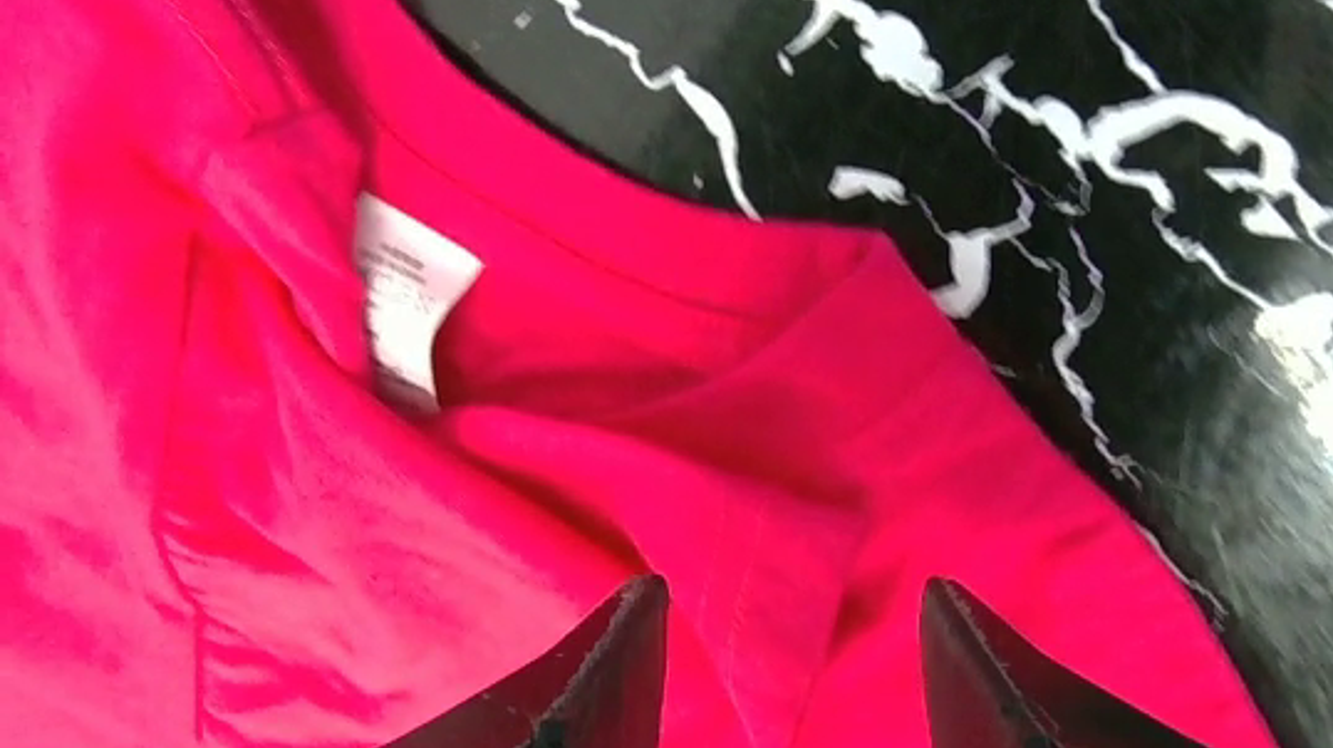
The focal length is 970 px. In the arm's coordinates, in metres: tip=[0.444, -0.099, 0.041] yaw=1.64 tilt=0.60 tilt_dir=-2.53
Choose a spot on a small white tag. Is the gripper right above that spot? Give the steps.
Small white tag: pixel (415, 268)
Spot straight below the gripper: (830, 550)
Error right in the picture ≈ -0.080 m
Error up in the picture ≈ 0.044 m
Picture right, in the arm's axes = (cos(yaw), sin(yaw)) = (cos(1.64), sin(1.64)) = (-0.069, 0.998)
Picture up, in the arm's axes = (-sin(yaw), cos(yaw)) = (-0.998, -0.069)
Move = error right × picture right + error up × picture up = -0.080 × (-0.069, 0.998) + 0.044 × (-0.998, -0.069) = (-0.038, -0.083) m
New position = tip + move = (0.444, -0.099) + (-0.038, -0.083) = (0.406, -0.182) m
Distance to move = √((-0.038)² + (-0.083)²) = 0.091 m
Lined up (within 0.02 m)? 0.091 ≥ 0.02, so no
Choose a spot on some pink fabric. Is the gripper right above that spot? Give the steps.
Pink fabric: pixel (261, 570)
Spot straight below the gripper: (830, 550)
Error right in the picture ≈ -0.124 m
Error up in the picture ≈ -0.020 m
Picture right, in the arm's axes = (cos(yaw), sin(yaw)) = (cos(1.64), sin(1.64)) = (-0.069, 0.998)
Picture up, in the arm's axes = (-sin(yaw), cos(yaw)) = (-0.998, -0.069)
Move = error right × picture right + error up × picture up = -0.124 × (-0.069, 0.998) + (-0.020) × (-0.998, -0.069) = (0.029, -0.122) m
New position = tip + move = (0.444, -0.099) + (0.029, -0.122) = (0.473, -0.221) m
Distance to move = √(0.029² + (-0.122)²) = 0.125 m
Lined up (within 0.02 m)? 0.125 ≥ 0.02, so no
